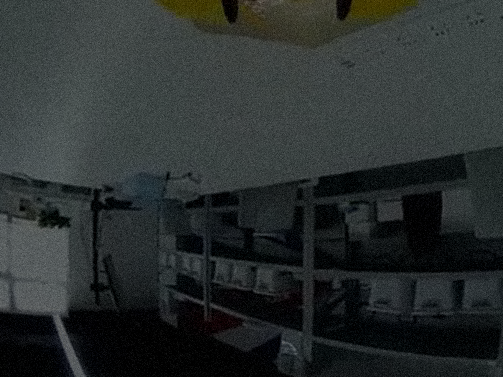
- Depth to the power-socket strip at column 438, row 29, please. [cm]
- About 26.3cm
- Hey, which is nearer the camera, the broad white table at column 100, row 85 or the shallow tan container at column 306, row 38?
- The shallow tan container
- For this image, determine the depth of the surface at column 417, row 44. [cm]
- About 29.8cm
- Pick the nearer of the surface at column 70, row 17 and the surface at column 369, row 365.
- The surface at column 70, row 17
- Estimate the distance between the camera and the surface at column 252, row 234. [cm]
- About 377.2cm
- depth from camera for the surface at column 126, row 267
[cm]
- About 495.0cm
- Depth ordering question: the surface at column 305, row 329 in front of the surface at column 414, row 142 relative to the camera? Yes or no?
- No
